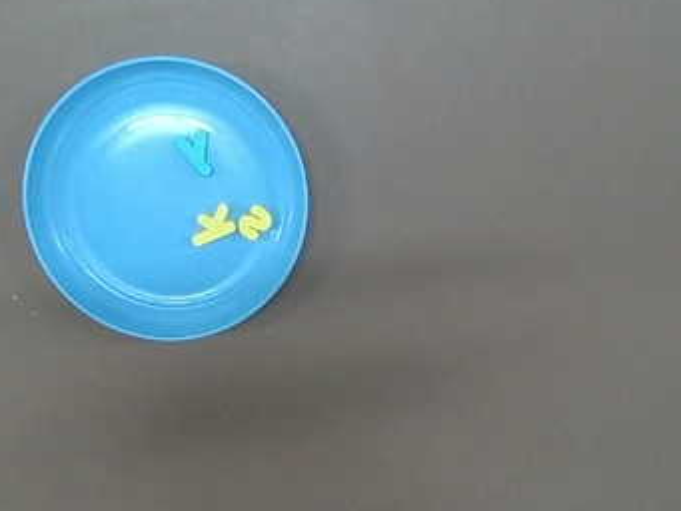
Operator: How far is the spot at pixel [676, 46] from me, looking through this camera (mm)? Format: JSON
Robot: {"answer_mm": 572}
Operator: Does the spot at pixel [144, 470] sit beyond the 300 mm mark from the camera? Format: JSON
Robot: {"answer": true}
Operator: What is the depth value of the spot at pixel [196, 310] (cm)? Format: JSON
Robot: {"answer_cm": 56}
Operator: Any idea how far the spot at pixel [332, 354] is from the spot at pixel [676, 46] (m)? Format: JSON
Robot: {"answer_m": 0.33}
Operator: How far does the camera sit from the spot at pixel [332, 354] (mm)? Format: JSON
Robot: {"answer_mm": 588}
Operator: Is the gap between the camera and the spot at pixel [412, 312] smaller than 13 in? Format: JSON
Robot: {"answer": false}
